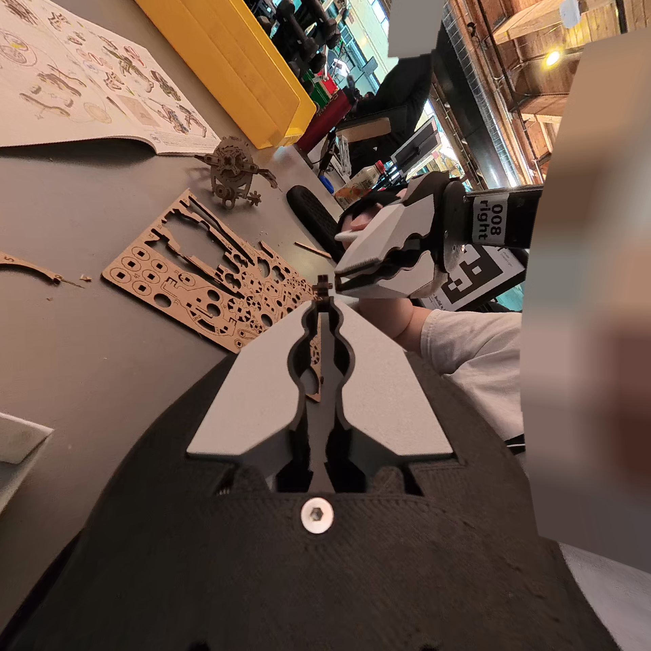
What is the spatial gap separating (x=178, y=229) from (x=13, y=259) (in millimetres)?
109

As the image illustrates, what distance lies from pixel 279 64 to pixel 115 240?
0.60 metres

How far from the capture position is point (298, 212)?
1.473ft

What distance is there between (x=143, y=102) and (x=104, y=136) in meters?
0.12

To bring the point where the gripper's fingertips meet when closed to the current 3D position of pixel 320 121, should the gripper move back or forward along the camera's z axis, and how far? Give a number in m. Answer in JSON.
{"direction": "forward", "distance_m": 0.693}

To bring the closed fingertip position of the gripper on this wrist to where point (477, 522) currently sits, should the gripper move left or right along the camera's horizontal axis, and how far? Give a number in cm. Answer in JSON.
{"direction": "right", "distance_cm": 3.0}

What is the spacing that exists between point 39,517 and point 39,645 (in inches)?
3.07

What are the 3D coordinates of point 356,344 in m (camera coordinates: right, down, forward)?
(0.011, 0.007, 0.099)

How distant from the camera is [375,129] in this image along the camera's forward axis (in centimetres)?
126.5

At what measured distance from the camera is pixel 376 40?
15.241ft

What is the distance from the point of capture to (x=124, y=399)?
12.9 cm

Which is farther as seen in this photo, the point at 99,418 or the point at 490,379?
the point at 490,379

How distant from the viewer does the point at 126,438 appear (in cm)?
12.2

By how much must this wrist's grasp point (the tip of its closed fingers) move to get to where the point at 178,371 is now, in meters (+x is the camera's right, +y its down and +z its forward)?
(-0.084, 0.041, 0.004)

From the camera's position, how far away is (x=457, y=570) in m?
0.04

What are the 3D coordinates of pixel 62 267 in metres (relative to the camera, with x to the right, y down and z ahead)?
(-0.132, -0.029, 0.137)

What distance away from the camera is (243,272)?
0.818 feet

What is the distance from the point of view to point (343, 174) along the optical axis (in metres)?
1.32

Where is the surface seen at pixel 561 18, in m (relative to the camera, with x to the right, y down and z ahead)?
(2.406, -3.123, 2.779)

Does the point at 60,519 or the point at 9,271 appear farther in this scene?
the point at 9,271

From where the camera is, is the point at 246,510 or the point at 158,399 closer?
the point at 246,510

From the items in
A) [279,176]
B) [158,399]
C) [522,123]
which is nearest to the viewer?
[158,399]

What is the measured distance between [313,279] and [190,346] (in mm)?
226

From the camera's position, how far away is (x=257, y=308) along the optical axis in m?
0.24

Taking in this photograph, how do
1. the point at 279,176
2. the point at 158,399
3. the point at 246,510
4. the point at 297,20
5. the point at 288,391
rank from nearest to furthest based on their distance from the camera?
the point at 246,510, the point at 288,391, the point at 158,399, the point at 279,176, the point at 297,20

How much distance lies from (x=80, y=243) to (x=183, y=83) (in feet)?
1.17

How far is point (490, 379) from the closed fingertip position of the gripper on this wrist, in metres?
0.33
